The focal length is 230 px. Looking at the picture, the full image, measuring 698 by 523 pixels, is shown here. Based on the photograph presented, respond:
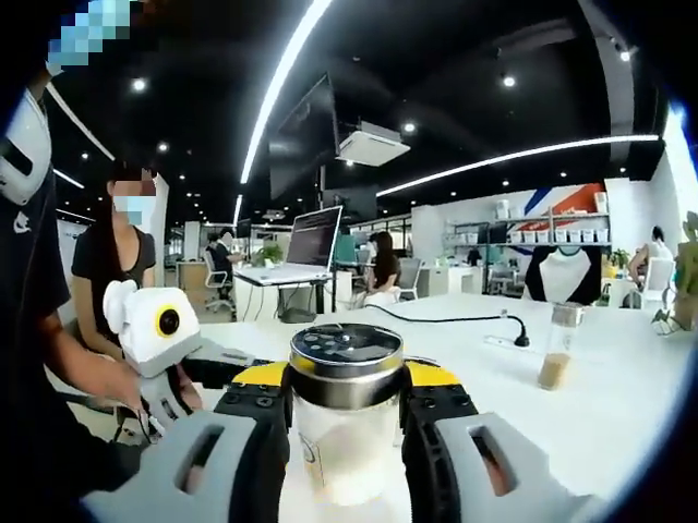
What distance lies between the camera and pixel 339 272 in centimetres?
234.8

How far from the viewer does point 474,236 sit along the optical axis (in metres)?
4.74

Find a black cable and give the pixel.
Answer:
(458, 319)

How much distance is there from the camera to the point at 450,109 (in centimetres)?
240.4

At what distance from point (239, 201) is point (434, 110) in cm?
524.9

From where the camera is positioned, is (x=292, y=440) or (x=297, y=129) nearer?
(x=292, y=440)

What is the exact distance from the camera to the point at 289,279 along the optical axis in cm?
69.1

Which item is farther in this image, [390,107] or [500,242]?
[500,242]

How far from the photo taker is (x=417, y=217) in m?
5.69

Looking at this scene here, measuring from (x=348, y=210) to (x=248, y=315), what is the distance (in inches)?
53.13

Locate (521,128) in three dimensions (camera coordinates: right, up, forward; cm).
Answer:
(268.5, 203.9, 229.9)

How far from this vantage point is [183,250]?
511.7 cm

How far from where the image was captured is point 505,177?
3990mm

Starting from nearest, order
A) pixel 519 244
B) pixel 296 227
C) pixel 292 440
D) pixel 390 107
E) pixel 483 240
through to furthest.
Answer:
pixel 292 440
pixel 296 227
pixel 390 107
pixel 483 240
pixel 519 244

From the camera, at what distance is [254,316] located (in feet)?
6.51

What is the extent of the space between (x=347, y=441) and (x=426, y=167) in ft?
16.21

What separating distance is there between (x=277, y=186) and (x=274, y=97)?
1.57 m

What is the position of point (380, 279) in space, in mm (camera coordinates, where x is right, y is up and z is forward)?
(343, -186, 2317)
